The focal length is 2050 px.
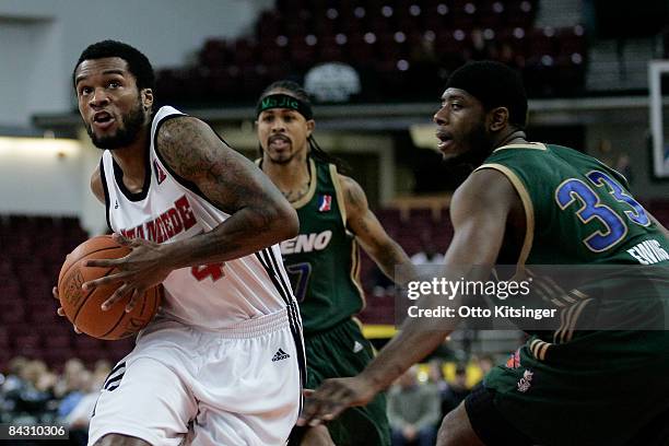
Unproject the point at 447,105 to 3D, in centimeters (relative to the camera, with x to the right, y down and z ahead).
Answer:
(40, -41, 720)

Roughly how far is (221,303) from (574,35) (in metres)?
30.4

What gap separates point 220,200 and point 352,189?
3655 mm

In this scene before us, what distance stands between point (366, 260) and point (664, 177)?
1070 centimetres

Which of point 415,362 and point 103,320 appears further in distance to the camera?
point 103,320

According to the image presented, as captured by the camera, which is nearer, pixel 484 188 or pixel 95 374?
pixel 484 188

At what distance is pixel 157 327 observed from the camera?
25.0 feet

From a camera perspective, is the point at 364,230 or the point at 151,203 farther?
the point at 364,230

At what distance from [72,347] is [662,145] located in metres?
10.6

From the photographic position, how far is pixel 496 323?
7.59m

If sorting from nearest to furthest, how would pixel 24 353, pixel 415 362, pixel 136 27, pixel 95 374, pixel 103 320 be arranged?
pixel 415 362
pixel 103 320
pixel 95 374
pixel 24 353
pixel 136 27

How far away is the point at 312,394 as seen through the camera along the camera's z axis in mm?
6051

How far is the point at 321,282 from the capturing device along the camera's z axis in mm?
10328

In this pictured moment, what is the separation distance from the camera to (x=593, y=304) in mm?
6727

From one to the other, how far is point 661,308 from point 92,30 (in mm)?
34462

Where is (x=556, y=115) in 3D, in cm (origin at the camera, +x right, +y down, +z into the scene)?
(398, -193, 3659)

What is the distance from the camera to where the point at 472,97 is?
7109 millimetres

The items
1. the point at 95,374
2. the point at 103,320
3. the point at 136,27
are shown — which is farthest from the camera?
the point at 136,27

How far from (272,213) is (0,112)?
32697 mm

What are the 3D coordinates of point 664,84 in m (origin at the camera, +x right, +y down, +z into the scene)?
(4.24, -1.78, 26.31)

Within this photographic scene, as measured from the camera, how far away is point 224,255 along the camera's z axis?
22.4 feet

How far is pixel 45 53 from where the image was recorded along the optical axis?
129ft

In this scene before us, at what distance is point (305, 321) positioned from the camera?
33.5 feet
